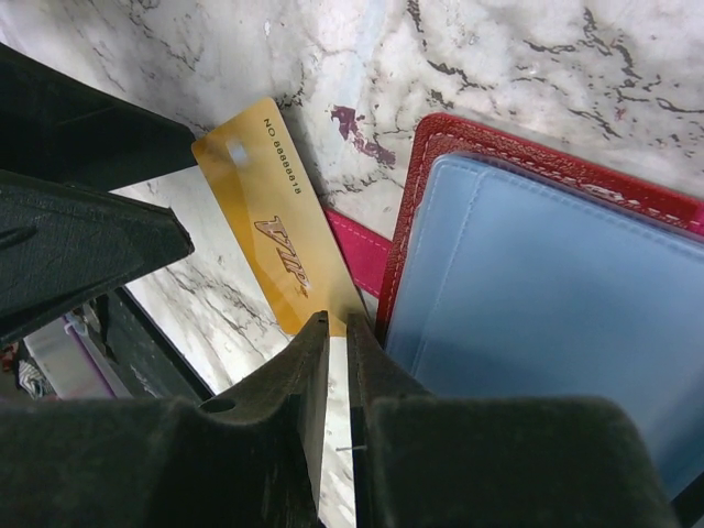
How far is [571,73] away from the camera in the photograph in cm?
8.3

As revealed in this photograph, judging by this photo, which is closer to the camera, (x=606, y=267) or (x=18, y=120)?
(x=606, y=267)

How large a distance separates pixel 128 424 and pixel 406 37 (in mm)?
101

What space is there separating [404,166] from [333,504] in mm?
185

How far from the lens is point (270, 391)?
0.083 m

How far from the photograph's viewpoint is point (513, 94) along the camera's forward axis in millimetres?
92

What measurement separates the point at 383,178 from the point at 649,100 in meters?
0.065

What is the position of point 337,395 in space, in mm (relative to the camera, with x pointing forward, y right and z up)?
(181, -8, -54)

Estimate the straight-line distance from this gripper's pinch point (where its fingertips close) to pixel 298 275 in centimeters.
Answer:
2.4

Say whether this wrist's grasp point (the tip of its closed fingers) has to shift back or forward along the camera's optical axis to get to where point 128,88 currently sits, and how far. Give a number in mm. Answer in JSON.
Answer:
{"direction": "forward", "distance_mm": 52}

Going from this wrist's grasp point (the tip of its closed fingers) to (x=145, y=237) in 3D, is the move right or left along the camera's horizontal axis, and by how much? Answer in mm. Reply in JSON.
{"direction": "left", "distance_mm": 50}

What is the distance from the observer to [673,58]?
73mm

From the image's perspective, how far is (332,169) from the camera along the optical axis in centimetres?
13.4

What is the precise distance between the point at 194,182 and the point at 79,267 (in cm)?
8.9

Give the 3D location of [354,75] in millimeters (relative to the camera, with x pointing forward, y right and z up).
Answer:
(116, 0, 52)

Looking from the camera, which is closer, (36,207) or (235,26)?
(36,207)

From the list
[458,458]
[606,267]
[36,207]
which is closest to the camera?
[458,458]

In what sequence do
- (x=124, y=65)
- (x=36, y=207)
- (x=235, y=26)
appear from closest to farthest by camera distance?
(x=36, y=207), (x=235, y=26), (x=124, y=65)

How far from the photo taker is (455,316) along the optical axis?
106 mm

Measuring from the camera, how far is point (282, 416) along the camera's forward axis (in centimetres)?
6.8

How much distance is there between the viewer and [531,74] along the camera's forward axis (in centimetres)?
8.8

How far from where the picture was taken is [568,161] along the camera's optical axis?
0.280 feet

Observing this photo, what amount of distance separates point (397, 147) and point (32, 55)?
0.279 meters

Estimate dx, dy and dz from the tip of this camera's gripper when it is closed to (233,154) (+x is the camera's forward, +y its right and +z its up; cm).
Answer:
(0.1, -3.7, 5.9)

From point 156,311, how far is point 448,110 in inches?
9.90

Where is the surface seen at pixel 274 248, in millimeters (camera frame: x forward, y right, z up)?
(160, -30, 7)
